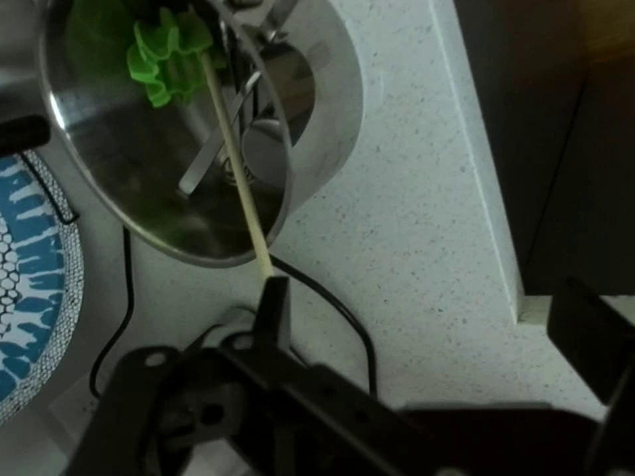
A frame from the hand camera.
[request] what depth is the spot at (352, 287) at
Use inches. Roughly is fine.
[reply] The camera is 15 in from the spot at (352, 287).
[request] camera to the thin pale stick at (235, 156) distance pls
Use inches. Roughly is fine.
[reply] Around 11 in.
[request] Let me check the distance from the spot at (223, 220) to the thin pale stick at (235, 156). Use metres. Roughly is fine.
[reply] ~0.07 m
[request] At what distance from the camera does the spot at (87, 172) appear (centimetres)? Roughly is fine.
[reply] About 31 cm from the camera.
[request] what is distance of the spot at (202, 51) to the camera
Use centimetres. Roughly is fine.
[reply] Roughly 29 cm from the viewpoint.
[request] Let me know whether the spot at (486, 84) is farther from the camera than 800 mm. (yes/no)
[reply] No
